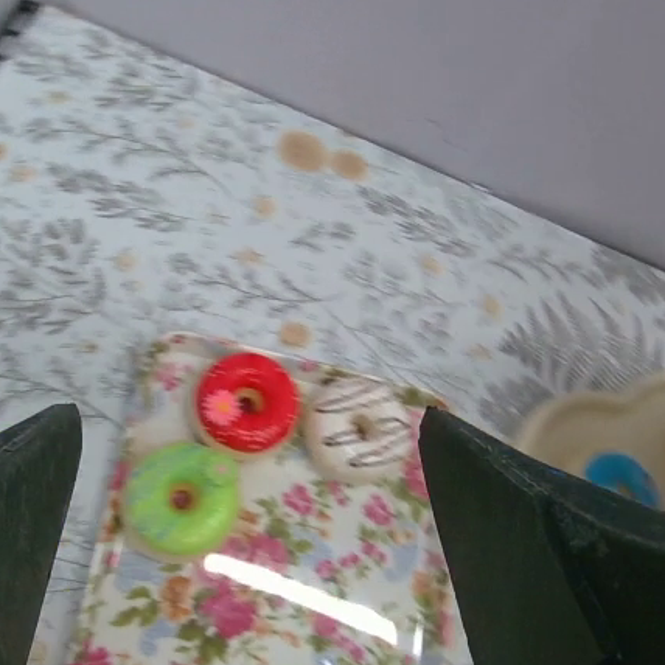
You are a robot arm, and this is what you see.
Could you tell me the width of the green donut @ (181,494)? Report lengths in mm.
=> 65 mm.
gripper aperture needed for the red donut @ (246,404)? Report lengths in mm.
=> 64 mm.
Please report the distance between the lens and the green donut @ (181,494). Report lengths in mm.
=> 340 mm.
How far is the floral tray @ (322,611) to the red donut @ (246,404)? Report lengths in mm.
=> 131 mm.
